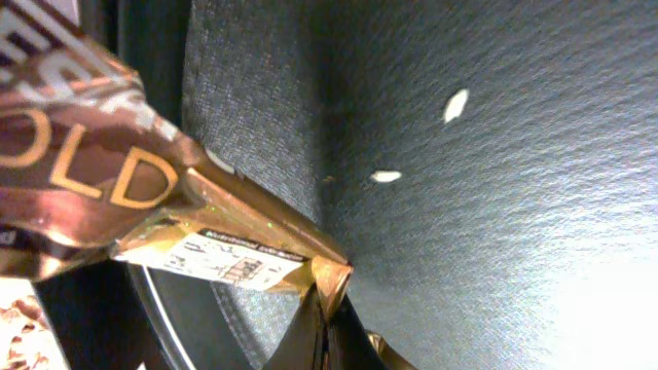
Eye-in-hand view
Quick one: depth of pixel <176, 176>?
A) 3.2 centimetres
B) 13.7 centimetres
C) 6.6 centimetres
C
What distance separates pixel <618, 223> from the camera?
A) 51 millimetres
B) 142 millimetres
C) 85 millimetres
C
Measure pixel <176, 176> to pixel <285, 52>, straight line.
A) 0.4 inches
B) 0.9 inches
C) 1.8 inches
C
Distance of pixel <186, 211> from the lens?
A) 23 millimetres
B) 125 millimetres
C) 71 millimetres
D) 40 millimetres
C
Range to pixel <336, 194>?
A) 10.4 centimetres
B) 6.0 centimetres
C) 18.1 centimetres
A
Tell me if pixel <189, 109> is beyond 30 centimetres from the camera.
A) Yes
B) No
B
